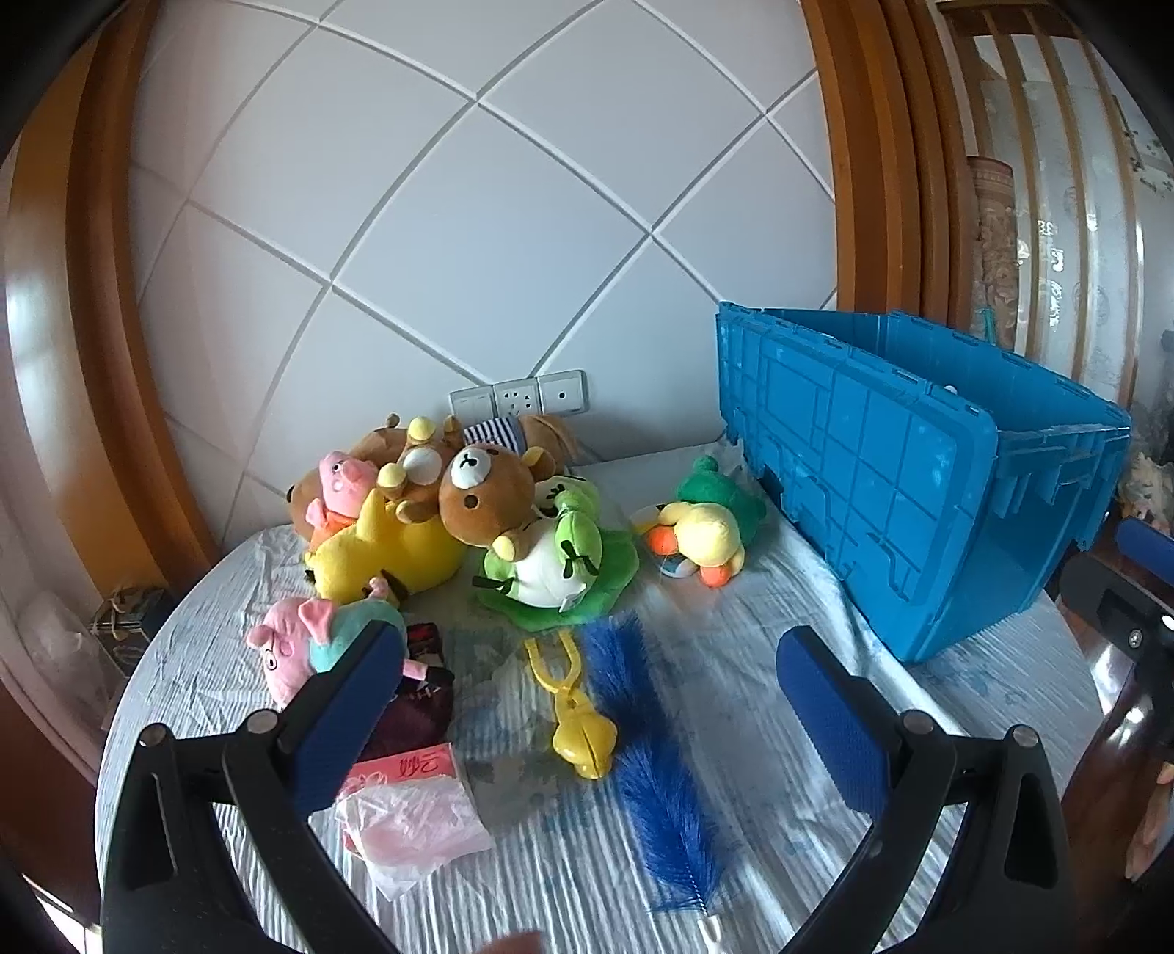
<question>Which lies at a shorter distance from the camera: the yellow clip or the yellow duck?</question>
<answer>That's the yellow clip.</answer>
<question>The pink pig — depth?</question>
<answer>About 38.6 cm from the camera.</answer>
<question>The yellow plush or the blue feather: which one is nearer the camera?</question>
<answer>The blue feather.</answer>
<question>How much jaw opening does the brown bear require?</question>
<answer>I'd estimate 10.6 cm.</answer>
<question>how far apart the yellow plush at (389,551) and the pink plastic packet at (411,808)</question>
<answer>Around 30.7 cm, point to point.</answer>
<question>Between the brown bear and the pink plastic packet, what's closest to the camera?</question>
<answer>Going with the pink plastic packet.</answer>
